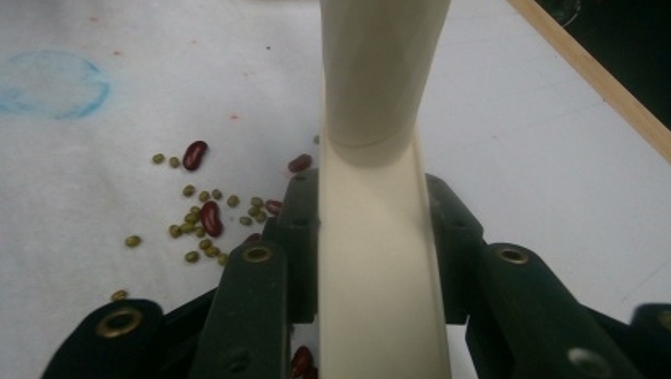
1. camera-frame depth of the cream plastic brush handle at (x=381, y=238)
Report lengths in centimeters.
8.3 centimeters.
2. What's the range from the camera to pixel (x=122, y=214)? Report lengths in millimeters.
Close to 145 millimeters.
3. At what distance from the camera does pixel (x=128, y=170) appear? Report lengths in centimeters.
About 15.6 centimeters from the camera.
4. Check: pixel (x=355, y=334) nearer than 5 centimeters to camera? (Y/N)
N
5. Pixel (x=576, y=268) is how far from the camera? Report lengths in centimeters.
Estimated at 19.9 centimeters.
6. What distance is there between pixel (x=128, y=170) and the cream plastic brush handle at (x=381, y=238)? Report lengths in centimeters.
roughly 12.7 centimeters
